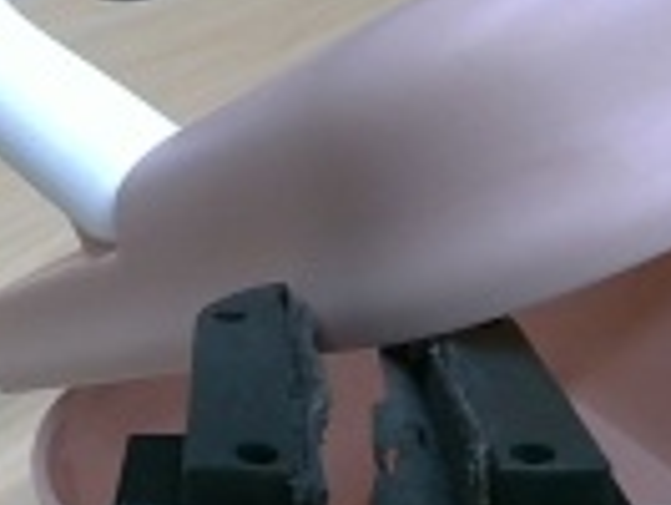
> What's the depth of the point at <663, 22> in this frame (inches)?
About 3.8 inches from the camera.
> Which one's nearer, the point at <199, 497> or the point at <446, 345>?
The point at <199, 497> is in front.
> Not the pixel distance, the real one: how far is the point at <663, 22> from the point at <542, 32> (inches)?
Approximately 0.4 inches.
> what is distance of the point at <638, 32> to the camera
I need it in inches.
That's 3.8 inches.
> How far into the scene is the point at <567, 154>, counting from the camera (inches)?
Around 3.8 inches.
